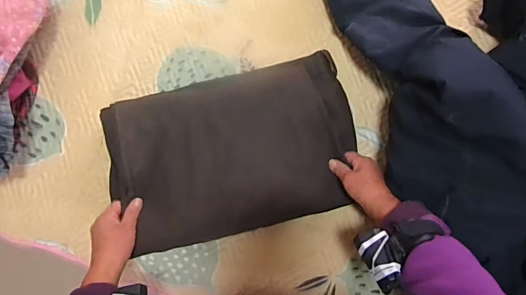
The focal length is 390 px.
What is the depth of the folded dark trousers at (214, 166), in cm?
60.7
